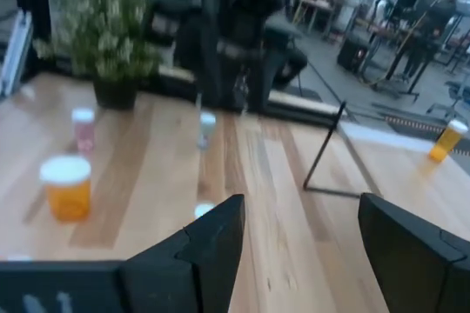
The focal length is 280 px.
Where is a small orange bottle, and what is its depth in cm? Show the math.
Position in the image: (457, 129)
Edges: (432, 158), (462, 122)
Apparent span = sqrt((462 - 432)^2 + (158 - 122)^2) = 47 px
Actual span: about 6.6 cm
Distance = focal length * actual span / apparent span = 280 * 6.6 / 47 = 39.3 cm
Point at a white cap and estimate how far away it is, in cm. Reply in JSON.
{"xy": [66, 169], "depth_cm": 30.1}
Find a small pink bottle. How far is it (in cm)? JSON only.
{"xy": [83, 113], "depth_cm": 39.6}
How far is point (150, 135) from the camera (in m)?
0.506
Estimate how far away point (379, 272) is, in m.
0.088
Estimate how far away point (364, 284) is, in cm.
38.3
